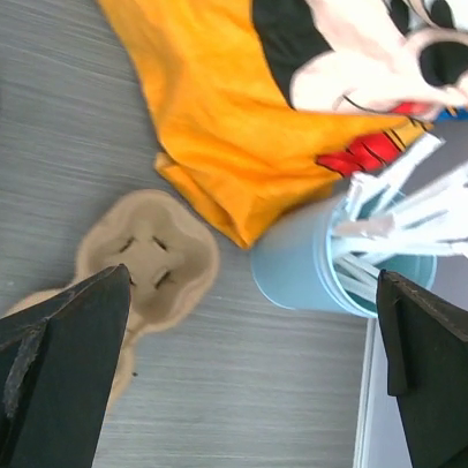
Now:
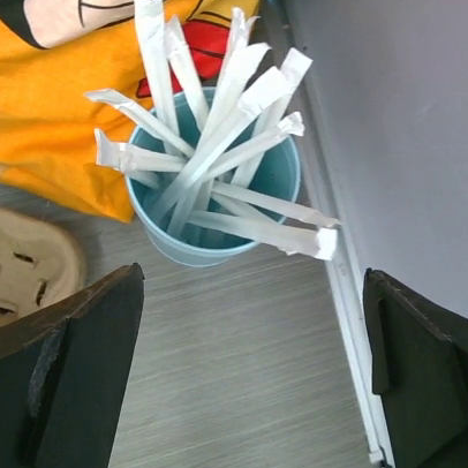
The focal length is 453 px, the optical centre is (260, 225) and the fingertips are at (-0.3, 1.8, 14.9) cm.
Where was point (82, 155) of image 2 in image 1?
[251, 185]
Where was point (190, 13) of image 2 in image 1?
[388, 127]
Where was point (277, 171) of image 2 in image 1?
[404, 267]
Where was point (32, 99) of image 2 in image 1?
[246, 132]
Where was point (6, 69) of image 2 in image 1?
[246, 104]
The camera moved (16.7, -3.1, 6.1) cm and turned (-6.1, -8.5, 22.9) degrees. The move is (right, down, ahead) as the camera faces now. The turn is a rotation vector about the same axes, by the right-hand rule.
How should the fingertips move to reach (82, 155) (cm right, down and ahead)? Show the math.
Same point in image 1: (251, 185)
Lens distortion: small
Without the rotation = (251, 185) rotated by (6.1, 8.5, -22.9) degrees = (292, 130)
Parallax in x = 292 - 82 = 210 px
Pixels from centre = 292 - 260 = 32 px
Depth = (focal length * move right - pixels from centre * move ahead) / parallax = (453 * 16.7 - 32 * 6.1) / 210 = (7565.1 - 195.2) / 210 = 7369.9 / 210 = 35.1 cm
Right of the camera = (x - centre x) * depth / focal length = (82 - 260) * 35.1 / 453 = -13.8 cm
Down from the camera = (y - centre y) * depth / focal length = (155 - 225) * 35.1 / 453 = -5.4 cm
Offset = (right, down, depth) - fingertips = (-13.8, -5.4, 35.1) - (-0.3, 1.8, 14.9) = (-13.5, -7.2, 20.2) cm
If I closed now, would that point be between the fingertips? no
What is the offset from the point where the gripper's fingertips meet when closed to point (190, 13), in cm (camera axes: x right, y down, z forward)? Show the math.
Same point in image 1: (388, 127)
Lens distortion: small
Without the rotation = (388, 127) rotated by (6.1, 8.5, -22.9) degrees = (405, 10)
Parallax in x = 405 - 190 = 215 px
Pixels from centre = 405 - 260 = 145 px
Depth = (focal length * move right - pixels from centre * move ahead) / parallax = (453 * 16.7 - 145 * 6.1) / 215 = (7565.1 - 884.5) / 215 = 6680.6 / 215 = 31.1 cm
Right of the camera = (x - centre x) * depth / focal length = (190 - 260) * 31.1 / 453 = -4.8 cm
Down from the camera = (y - centre y) * depth / focal length = (13 - 225) * 31.1 / 453 = -14.6 cm
Offset = (right, down, depth) - fingertips = (-4.8, -14.6, 31.1) - (-0.3, 1.8, 14.9) = (-4.5, -16.4, 16.2) cm
If I closed now, would that point be between the fingertips? no
